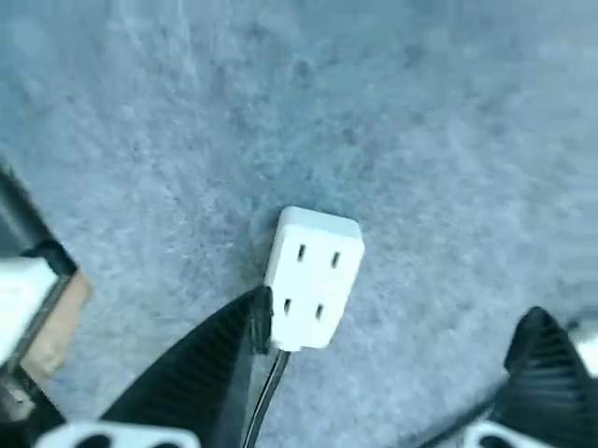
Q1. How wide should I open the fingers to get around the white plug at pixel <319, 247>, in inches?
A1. 1.2 inches

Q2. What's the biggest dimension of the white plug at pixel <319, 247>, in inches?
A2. 2.1 inches

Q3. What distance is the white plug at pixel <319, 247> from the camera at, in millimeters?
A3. 141 millimeters

